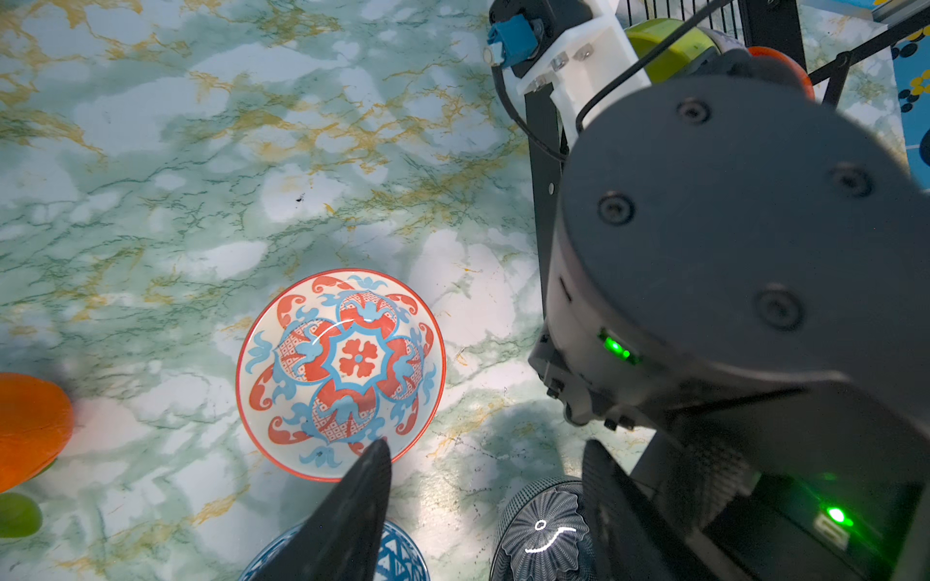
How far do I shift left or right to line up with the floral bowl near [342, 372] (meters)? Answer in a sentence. The side-to-side move that centers the gripper on the floral bowl near [342, 372] is 0.105 m left.
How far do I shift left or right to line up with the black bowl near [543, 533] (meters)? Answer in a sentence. The side-to-side move that centers the gripper on the black bowl near [543, 533] is 0.053 m right.
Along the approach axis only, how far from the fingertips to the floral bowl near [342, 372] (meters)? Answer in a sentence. The forward distance from the fingertips along the gripper's pointing direction to the floral bowl near [342, 372] is 0.128 m.
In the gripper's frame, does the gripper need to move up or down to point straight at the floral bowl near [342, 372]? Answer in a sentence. To aim directly at the floral bowl near [342, 372], the end effector must shift, in its own frame, down.
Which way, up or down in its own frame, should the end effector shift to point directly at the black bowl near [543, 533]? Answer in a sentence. For pointing at the black bowl near [543, 533], the required vertical shift in the tool frame is down.
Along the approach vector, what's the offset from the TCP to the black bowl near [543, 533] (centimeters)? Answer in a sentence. Ignoring sideways offset, the black bowl near [543, 533] is ahead of the fingertips along the tool axis by 8.7 cm.
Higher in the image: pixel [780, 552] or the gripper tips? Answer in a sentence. The gripper tips are higher in the image.
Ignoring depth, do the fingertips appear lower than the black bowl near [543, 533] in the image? No.
